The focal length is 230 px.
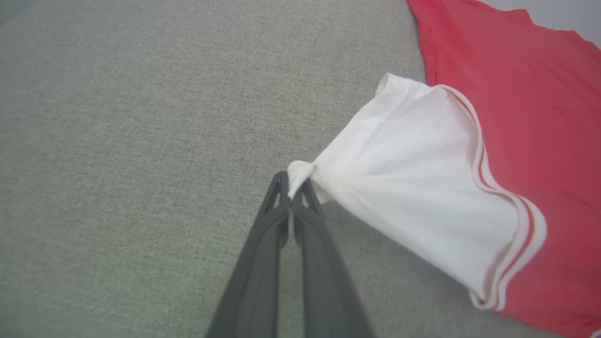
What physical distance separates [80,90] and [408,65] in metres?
0.270

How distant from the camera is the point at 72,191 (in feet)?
0.437

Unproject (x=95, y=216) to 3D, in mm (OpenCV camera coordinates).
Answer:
(-120, 32, 130)

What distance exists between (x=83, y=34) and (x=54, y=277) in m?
0.210

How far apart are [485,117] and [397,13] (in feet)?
0.529

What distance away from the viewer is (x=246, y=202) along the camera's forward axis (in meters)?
0.140

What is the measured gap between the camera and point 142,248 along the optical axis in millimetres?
127

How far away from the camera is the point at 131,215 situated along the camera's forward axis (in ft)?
0.432

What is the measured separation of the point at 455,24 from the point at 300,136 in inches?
9.10

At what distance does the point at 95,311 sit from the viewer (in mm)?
115

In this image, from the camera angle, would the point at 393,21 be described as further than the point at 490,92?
Yes

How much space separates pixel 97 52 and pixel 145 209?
0.155m

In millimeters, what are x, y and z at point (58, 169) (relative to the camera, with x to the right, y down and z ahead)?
(-153, 5, 137)

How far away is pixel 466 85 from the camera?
0.205 m

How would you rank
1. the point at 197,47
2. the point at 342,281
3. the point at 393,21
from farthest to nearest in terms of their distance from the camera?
the point at 393,21
the point at 197,47
the point at 342,281

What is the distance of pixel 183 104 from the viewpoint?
164mm

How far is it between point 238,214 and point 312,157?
0.060m

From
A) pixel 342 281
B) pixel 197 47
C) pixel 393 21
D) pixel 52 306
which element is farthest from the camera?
pixel 393 21

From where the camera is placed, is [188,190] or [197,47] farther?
[197,47]

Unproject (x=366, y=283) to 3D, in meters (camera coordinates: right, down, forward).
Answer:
(0.038, 0.070, 0.130)

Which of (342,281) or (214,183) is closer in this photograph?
(342,281)

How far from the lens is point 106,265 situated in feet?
0.401

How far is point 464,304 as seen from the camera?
130 millimetres
